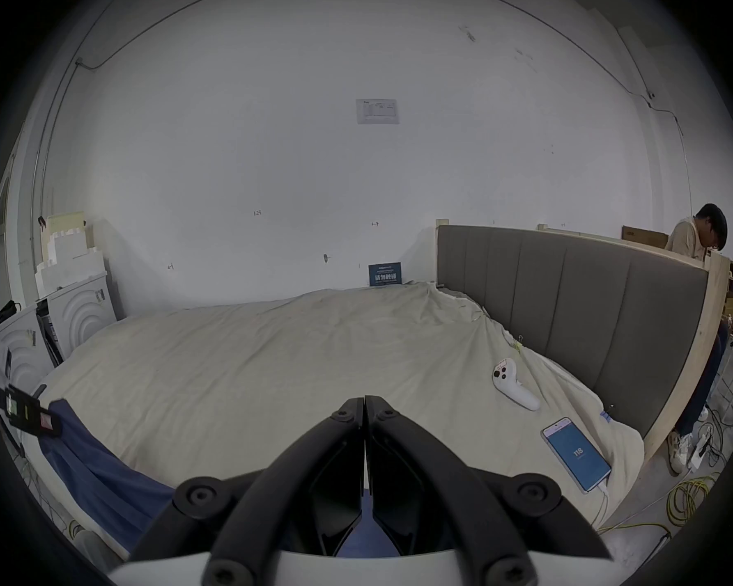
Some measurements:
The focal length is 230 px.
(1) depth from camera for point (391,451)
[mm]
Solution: 69 mm.
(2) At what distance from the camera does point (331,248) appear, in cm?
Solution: 120.0 cm.
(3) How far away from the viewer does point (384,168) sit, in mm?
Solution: 1111 mm.
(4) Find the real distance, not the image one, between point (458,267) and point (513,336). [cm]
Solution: 41.3 cm.
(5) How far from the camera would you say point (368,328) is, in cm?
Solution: 73.4 cm.
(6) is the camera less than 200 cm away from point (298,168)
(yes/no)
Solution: Yes.
